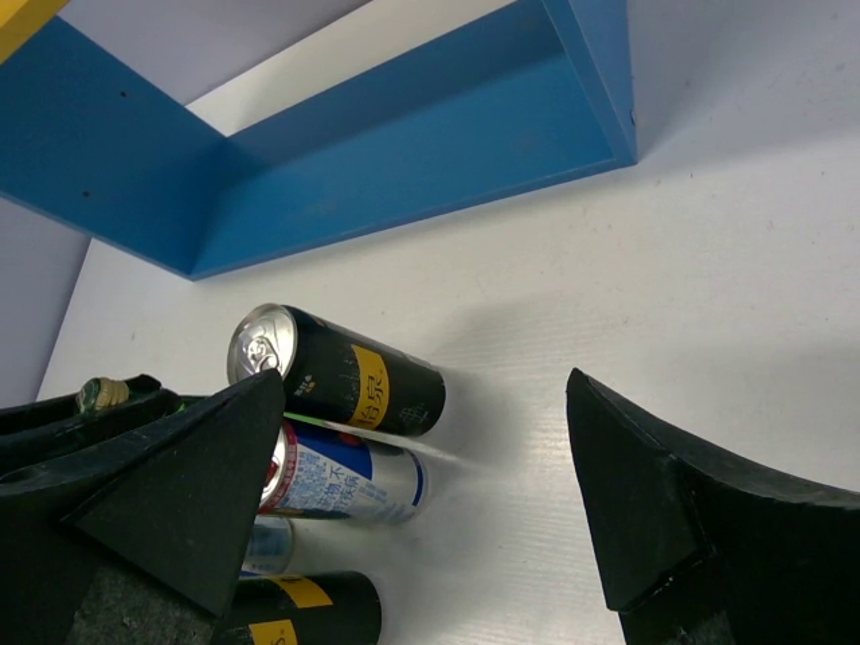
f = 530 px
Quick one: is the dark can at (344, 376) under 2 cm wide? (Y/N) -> N
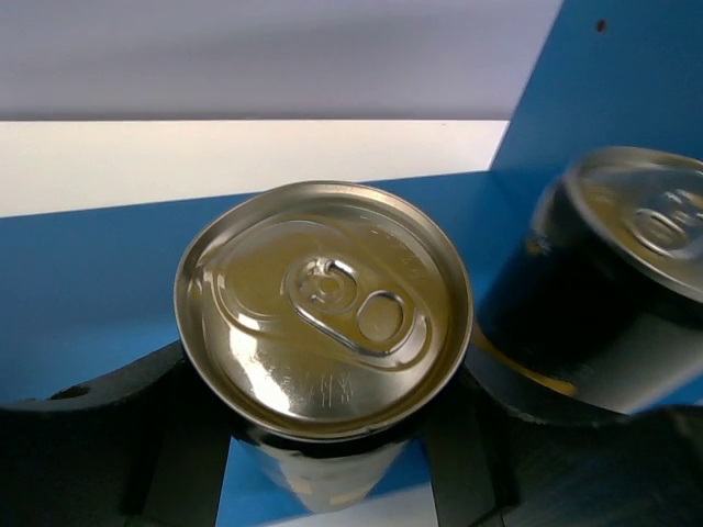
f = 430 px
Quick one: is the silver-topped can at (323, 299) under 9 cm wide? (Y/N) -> Y
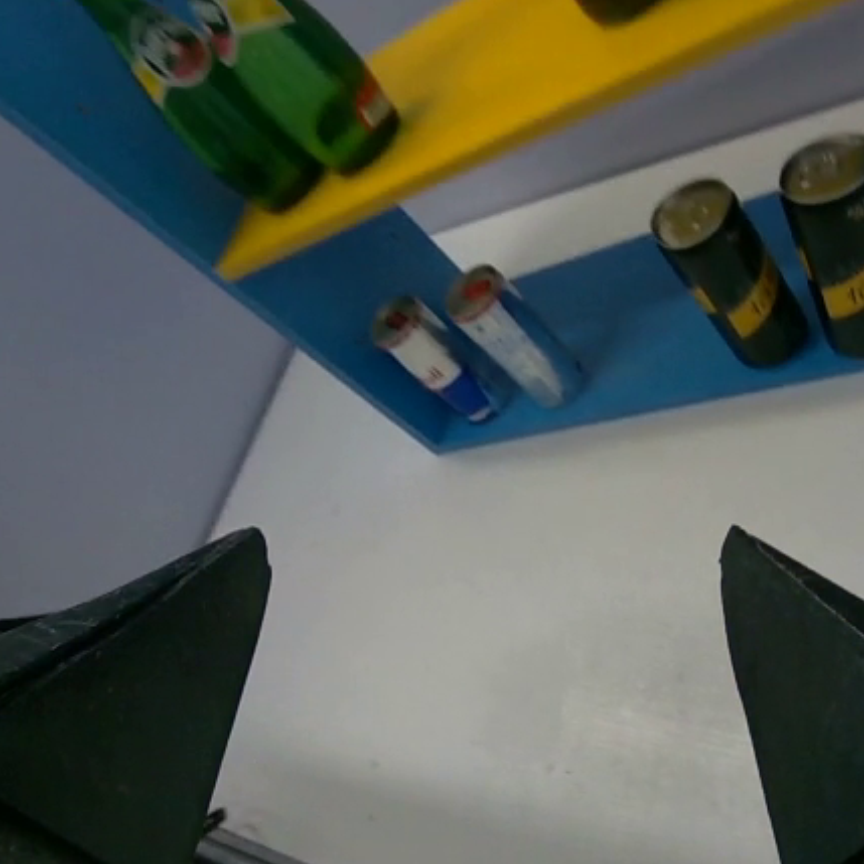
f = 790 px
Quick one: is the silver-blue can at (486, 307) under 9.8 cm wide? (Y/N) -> Y
